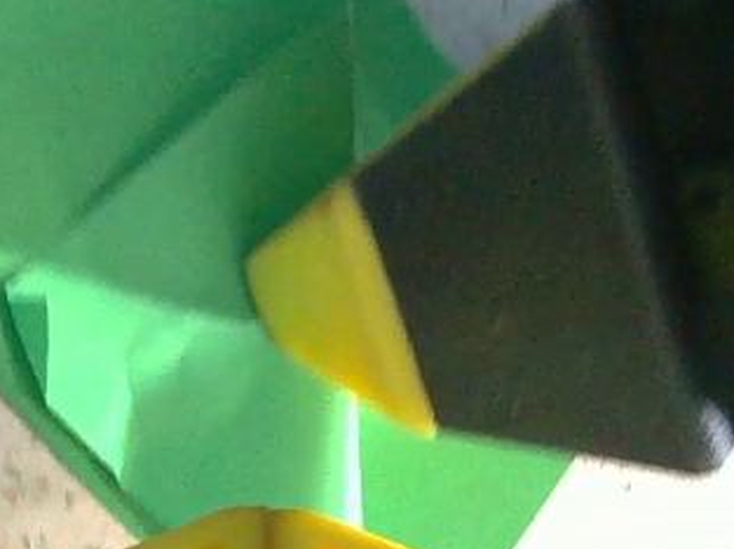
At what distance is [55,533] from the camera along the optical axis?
133 mm

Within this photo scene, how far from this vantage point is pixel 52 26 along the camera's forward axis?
0.453ft

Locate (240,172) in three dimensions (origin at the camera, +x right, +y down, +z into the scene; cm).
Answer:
(-2.1, -1.7, 15.0)

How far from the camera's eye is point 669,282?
0.108 m

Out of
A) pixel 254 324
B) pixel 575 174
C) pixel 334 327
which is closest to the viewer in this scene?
pixel 575 174

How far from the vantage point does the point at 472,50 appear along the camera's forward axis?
6.90 inches

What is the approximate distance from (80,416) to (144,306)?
0.019m

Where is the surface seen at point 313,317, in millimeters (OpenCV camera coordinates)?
(-8, 6, 133)

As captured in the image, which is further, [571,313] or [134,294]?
[134,294]

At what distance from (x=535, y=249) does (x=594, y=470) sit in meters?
0.084

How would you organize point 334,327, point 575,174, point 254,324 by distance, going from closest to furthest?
point 575,174, point 334,327, point 254,324

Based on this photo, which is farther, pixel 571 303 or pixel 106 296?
pixel 106 296

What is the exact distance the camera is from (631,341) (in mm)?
110

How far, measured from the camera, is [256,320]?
0.492 ft

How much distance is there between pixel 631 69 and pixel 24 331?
90mm

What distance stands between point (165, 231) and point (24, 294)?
2.4 centimetres

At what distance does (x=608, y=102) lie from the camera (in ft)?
0.334

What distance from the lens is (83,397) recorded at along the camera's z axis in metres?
0.135

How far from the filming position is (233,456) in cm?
14.6

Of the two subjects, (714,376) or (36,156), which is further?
(36,156)

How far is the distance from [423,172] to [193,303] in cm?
5.2

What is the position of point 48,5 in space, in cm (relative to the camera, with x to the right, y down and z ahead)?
(-5.0, -4.3, 13.8)

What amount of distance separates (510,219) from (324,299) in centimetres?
3.1
